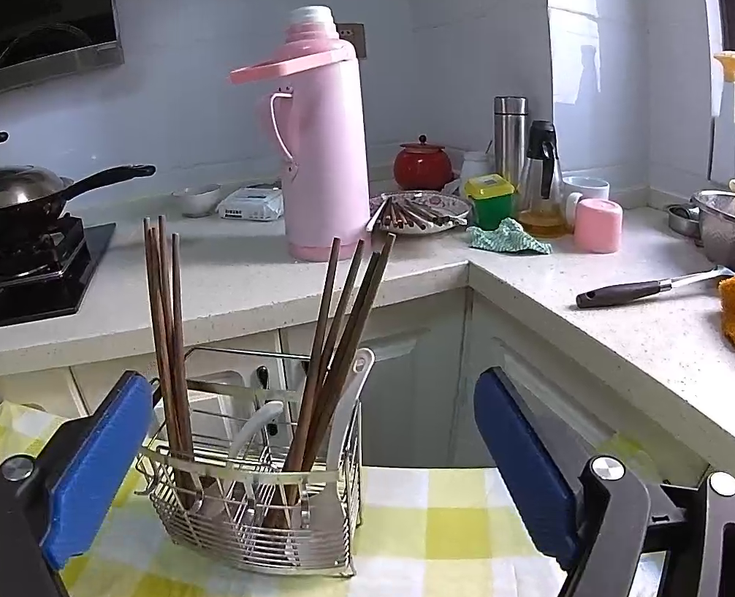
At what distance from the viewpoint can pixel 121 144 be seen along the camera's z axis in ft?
2.946

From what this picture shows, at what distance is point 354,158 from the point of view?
0.619m

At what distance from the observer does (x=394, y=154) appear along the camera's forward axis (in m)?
1.162

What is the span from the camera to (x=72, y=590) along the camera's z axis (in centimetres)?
26.2

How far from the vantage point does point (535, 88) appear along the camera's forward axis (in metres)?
0.717

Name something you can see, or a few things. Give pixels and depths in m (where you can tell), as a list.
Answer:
- pink thermos [322,141]: 0.584 m
- stove [18,264]: 0.597 m
- white spoon [256,430]
- L-shaped counter [238,280]: 0.615 m
- black-handled utensil [640,291]: 0.484 m
- wire utensil caddy [260,514]

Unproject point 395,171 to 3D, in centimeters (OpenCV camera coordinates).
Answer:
(6.9, -29.2, 101.6)

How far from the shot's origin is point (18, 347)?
43.8 centimetres

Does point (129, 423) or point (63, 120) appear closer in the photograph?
point (129, 423)

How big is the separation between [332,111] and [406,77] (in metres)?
0.637

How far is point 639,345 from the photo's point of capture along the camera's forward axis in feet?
1.355

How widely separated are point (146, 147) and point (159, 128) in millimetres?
54

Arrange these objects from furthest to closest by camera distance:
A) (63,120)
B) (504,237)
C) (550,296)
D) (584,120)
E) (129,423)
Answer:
(63,120) → (584,120) → (504,237) → (550,296) → (129,423)

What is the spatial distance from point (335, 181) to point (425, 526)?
0.454m

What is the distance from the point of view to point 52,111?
31.22 inches

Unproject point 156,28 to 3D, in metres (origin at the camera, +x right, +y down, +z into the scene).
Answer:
(-0.472, -0.616, 0.816)

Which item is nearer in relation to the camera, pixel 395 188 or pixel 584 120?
pixel 584 120

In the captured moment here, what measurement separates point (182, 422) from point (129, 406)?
0.229m
